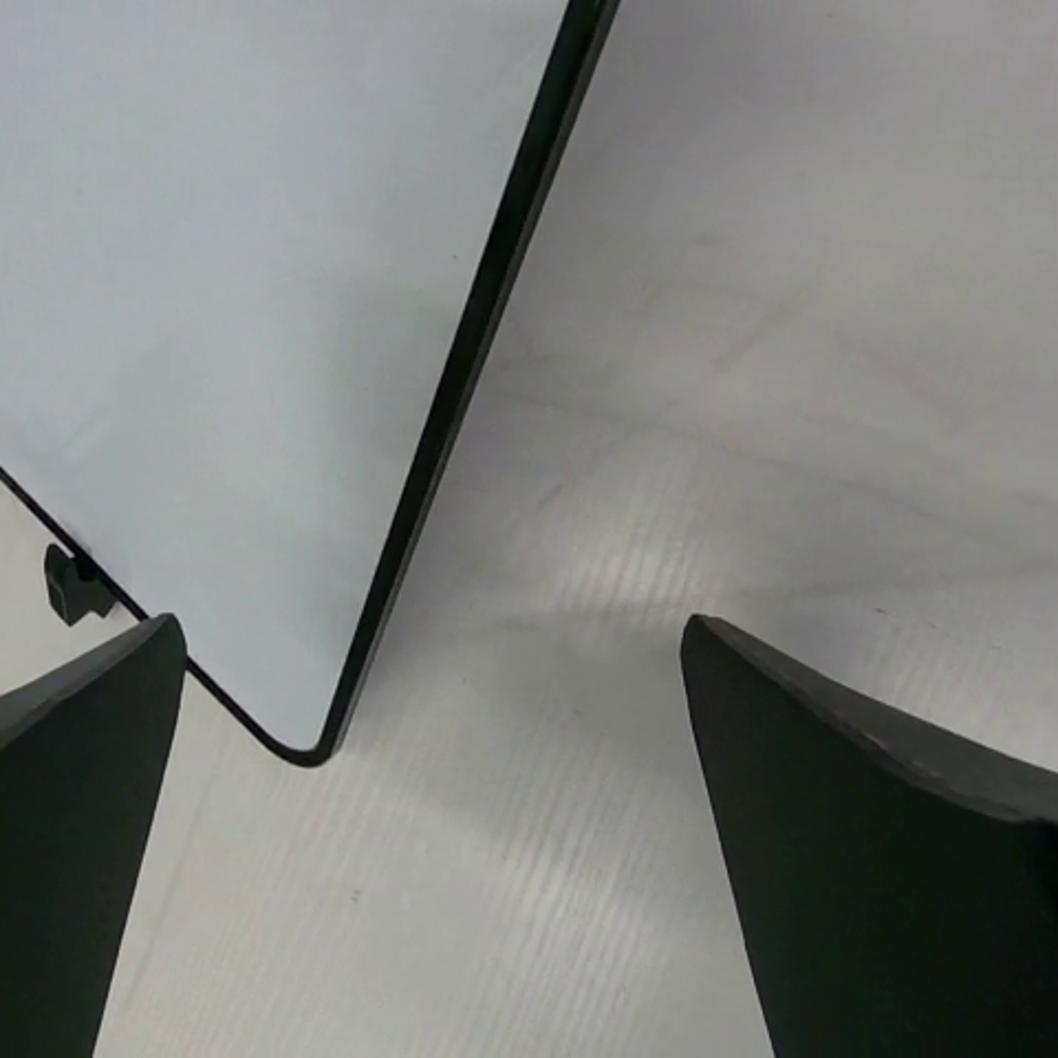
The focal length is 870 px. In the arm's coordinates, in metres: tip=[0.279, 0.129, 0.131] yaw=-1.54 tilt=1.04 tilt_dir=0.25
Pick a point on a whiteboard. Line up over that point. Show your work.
Whiteboard: at (164, 241)
Where the gripper would land: (579, 654)
Offset right in the image ≈ -0.093 m
Offset up in the image ≈ 0.110 m
Image right, in the arm's axes = (cos(yaw), sin(yaw)) = (cos(-1.54), sin(-1.54)) = (0.031, -1.000)
Image up, in the arm's axes = (-sin(yaw), cos(yaw)) = (1.000, 0.031)
Move = offset right × image right + offset up × image up = -0.093 × (0.031, -1.000) + 0.110 × (1.000, 0.031) = (0.107, 0.096) m
Target = tip + move = (0.279, 0.129) + (0.107, 0.096) = (0.386, 0.225) m
Length of the move = √(0.107² + 0.096²) = 0.144 m
Lined up before moving (within 0.02 m)? 0.144 ≥ 0.02, so no
